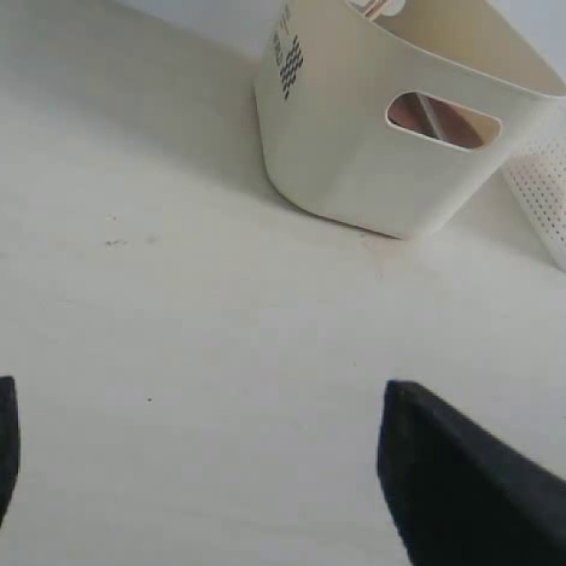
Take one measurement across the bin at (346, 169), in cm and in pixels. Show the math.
True size ≈ 21.2 cm
Opposite edges: (258, 120), (547, 120)
Apparent size = 547 - 258 = 289 px
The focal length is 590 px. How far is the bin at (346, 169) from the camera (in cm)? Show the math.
Distance = focal length × true size / apparent size = 590 × 21.2 / 289 = 43.3 cm
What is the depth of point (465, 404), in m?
0.366
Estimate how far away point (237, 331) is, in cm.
34.4
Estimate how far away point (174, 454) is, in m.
0.276
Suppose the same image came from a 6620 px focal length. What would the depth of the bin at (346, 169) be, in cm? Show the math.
Distance = focal length × true size / apparent size = 6620 × 21.2 / 289 = 485.6 cm
